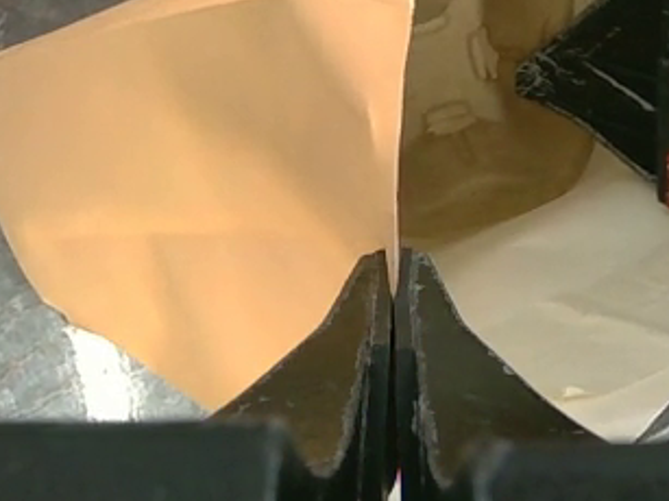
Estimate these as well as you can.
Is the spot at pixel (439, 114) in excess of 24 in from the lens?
Nope

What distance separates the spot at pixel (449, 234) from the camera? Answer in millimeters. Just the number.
284

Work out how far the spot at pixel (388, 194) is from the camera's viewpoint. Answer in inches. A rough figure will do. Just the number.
5

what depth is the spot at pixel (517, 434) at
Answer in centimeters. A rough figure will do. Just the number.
8

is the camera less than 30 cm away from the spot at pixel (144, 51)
Yep

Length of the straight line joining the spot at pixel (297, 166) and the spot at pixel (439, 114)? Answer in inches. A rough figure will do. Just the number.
6

